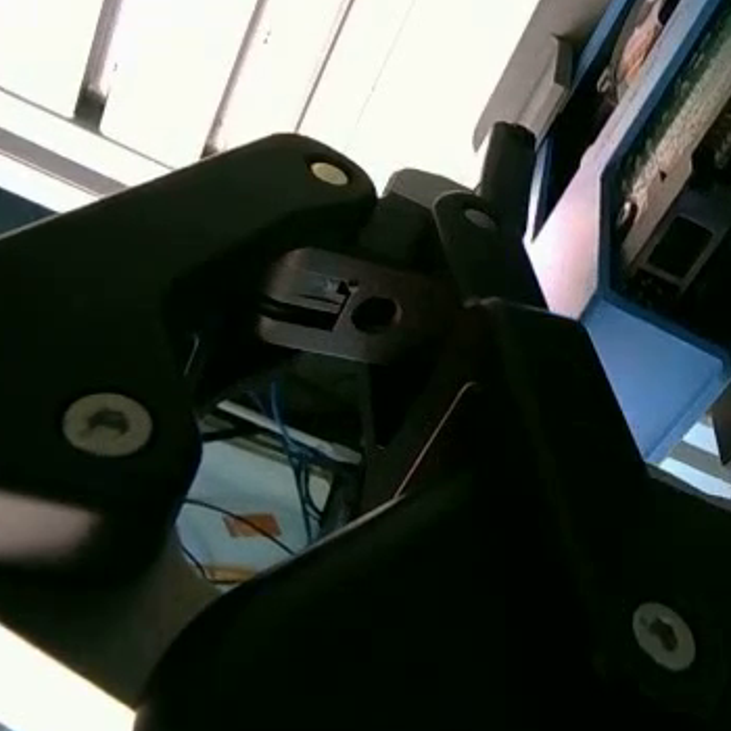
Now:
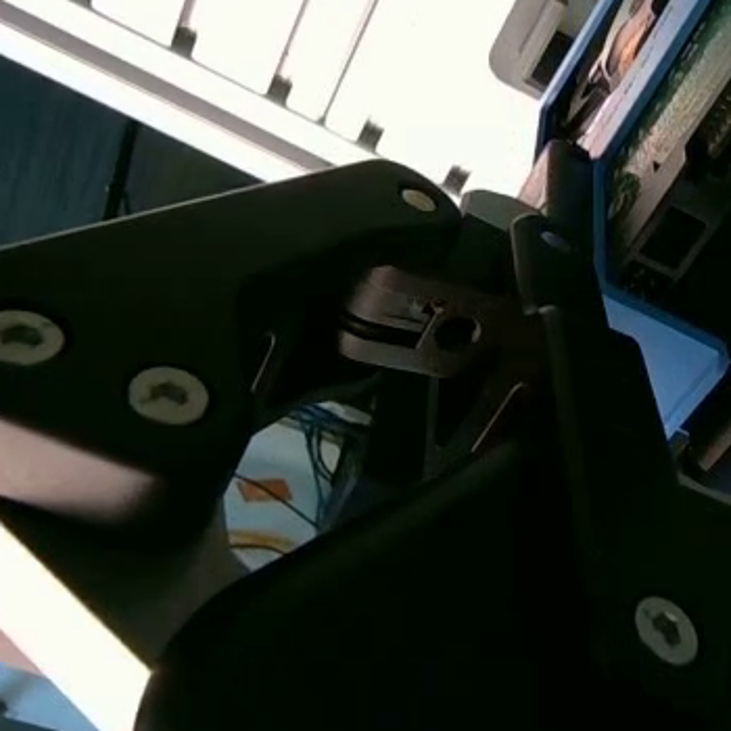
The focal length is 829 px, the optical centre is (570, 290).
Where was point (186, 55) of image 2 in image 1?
[93, 128]
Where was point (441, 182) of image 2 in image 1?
hidden
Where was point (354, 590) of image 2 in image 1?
on the gripper
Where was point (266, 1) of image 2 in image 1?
[190, 59]
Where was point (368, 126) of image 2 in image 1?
hidden
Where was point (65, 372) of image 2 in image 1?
on the gripper
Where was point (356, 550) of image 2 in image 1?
on the gripper
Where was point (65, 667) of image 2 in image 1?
on the gripper
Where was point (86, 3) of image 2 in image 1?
out of view
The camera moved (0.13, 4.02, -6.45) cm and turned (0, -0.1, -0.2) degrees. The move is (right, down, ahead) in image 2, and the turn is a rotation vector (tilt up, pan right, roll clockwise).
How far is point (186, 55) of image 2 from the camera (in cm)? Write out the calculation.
Same point in image 1: (93, 128)
Lens distortion: small
With the camera's turn undone = (93, 128) rotated by (0, 0.1, 0.2) degrees = (95, 127)
Parallax in x = 95 − 186 = -91 px
Pixels from centre = 95 − 570 = -475 px
Depth = (focal length × move right − pixels from centre × move ahead) ÷ parallax = (829 × 0.13 − (-475) × (-6.45)) ÷ (-91) = (107.77 − 3063.75) ÷ (-91) = -2955.98 ÷ (-91) = 32.5 cm
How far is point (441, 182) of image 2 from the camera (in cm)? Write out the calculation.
Same point in image 1: hidden, so can't triangulate
Depth ≈ 35.5 cm
